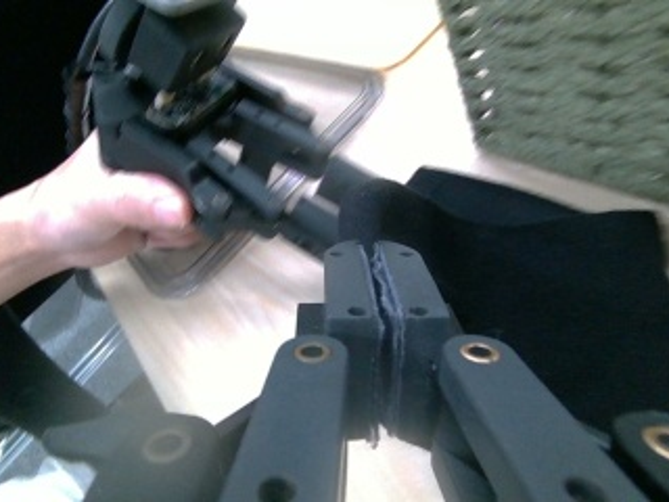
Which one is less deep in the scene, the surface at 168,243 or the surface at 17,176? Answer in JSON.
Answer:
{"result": "surface at 168,243"}
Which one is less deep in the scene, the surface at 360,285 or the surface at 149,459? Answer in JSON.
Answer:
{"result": "surface at 149,459"}
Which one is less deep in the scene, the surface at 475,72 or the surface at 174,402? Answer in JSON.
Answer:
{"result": "surface at 475,72"}
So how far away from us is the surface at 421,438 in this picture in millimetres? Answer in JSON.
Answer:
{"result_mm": 81}
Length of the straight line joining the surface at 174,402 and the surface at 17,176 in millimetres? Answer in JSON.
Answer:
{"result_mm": 1171}
